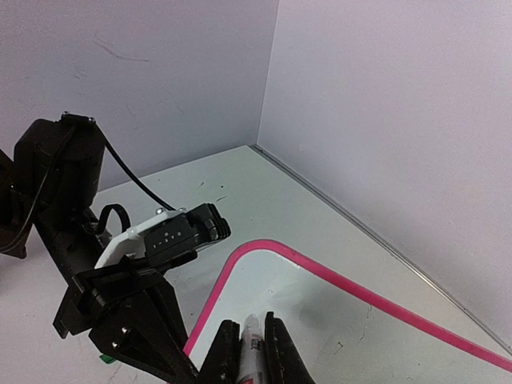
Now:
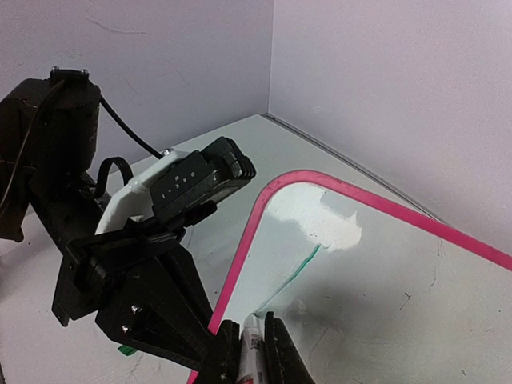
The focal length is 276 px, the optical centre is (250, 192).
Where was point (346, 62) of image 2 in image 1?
[334, 106]
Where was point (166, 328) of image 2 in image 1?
[149, 346]
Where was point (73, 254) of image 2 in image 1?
[78, 284]
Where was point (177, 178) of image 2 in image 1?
[166, 234]
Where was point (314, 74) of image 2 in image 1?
[303, 114]
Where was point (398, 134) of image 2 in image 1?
[376, 180]
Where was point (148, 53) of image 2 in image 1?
[148, 80]
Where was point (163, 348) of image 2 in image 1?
[145, 362]
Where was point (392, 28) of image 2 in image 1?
[380, 79]
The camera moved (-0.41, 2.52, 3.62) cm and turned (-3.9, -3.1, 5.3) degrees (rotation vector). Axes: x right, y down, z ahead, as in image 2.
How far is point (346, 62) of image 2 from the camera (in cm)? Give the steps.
In image 1: (334, 106)
Lens distortion: too large to triangulate
Estimated depth ≈ 49.2 cm
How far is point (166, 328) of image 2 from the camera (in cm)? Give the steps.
In image 1: (149, 346)
Lens distortion: too large to triangulate
Estimated depth ≈ 15.0 cm
